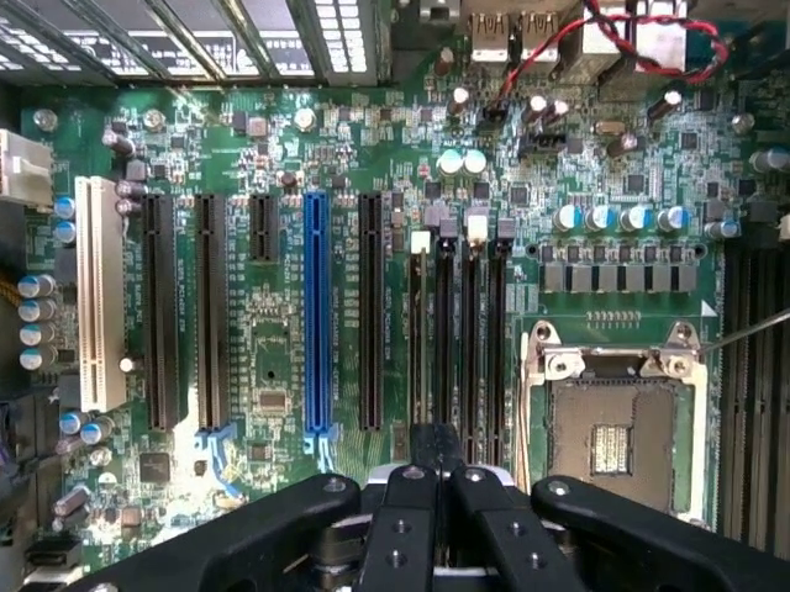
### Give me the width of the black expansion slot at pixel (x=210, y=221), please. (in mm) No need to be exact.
11 mm

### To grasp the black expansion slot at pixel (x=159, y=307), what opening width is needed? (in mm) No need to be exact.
12 mm

